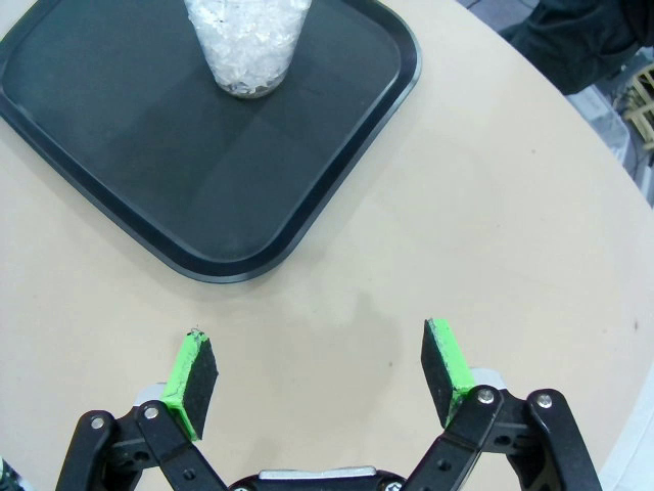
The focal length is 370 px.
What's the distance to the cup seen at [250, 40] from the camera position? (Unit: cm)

16.9 cm

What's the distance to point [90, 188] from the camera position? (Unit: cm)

21.8 cm

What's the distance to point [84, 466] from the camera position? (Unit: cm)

6.5 cm

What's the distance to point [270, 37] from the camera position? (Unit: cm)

17.0 cm

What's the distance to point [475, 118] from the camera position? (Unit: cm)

28.2 cm

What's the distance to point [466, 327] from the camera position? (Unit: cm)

26.9 cm

